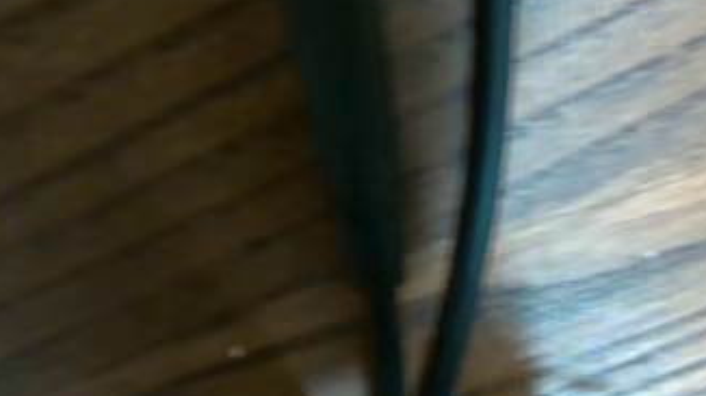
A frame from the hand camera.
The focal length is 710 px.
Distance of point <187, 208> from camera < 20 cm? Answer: Yes
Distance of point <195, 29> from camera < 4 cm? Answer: No
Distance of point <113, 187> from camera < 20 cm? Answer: Yes
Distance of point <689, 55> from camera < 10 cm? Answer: Yes
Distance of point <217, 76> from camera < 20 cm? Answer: Yes
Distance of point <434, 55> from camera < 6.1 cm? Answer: No
